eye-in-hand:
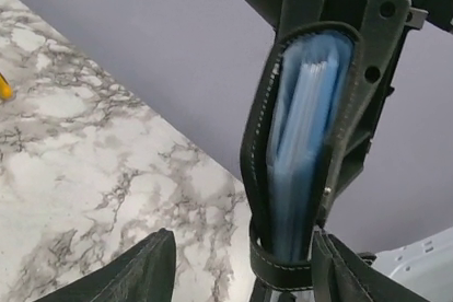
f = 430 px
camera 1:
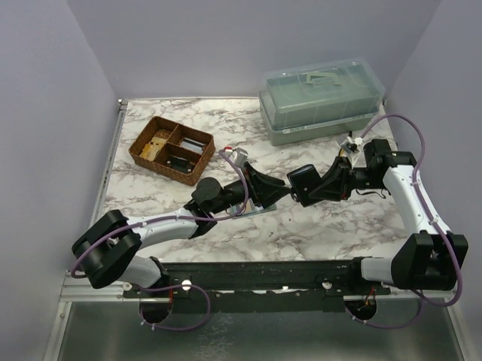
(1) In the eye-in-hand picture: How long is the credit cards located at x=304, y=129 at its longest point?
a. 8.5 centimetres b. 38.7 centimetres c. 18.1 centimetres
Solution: a
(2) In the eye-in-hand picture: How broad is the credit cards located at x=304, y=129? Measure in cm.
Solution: 1.9 centimetres
